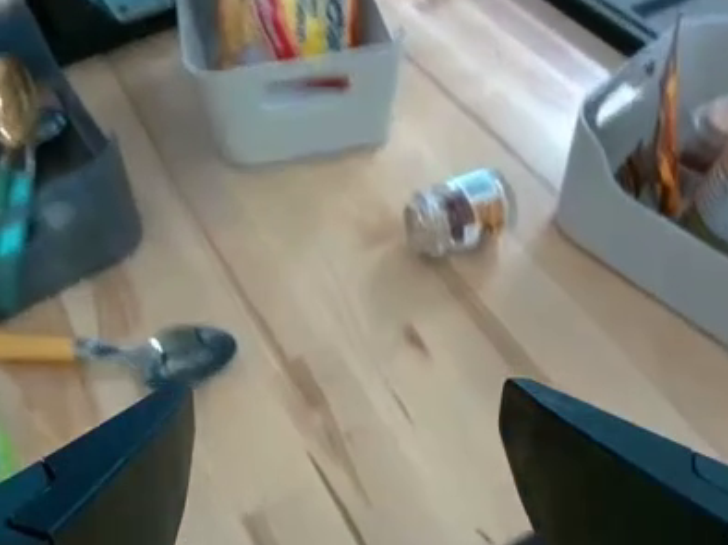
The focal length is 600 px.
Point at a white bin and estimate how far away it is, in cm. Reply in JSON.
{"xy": [279, 121], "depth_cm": 38.2}
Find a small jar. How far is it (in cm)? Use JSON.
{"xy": [457, 215], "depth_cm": 34.1}
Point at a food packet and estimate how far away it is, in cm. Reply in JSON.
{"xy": [289, 21], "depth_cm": 42.6}
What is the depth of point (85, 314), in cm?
36.4
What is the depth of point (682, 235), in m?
0.294
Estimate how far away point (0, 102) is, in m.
0.412
